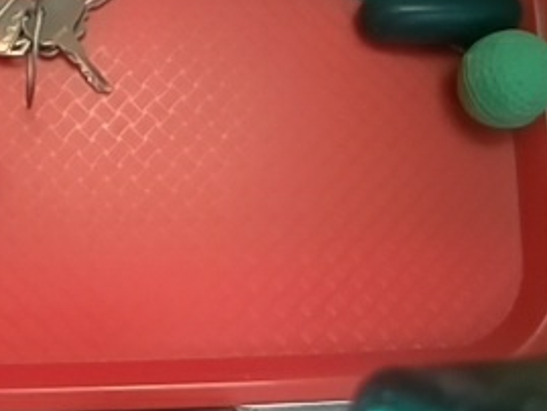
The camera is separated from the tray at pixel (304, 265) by 12 inches.
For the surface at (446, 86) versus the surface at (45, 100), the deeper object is the surface at (446, 86).
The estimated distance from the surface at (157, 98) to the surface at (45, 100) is 2 inches.
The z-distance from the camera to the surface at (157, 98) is 12 inches.
